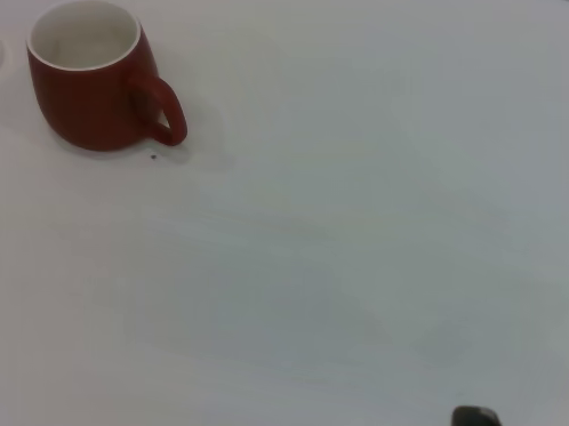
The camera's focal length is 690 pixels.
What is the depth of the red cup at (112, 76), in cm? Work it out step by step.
Physical size ~ 9.5 cm
Opposite edges: (41, 112), (153, 57)
Size in pixels = sqrt((153 - 41)**2 + (112 - 57)**2) = 125 px
Distance from the camera = focal length * physical size / size in pixels = 690 * 9.5 / 125 = 52.4 cm
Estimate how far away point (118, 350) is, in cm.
48.4
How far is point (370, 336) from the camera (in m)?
0.506
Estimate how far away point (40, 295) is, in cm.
50.0
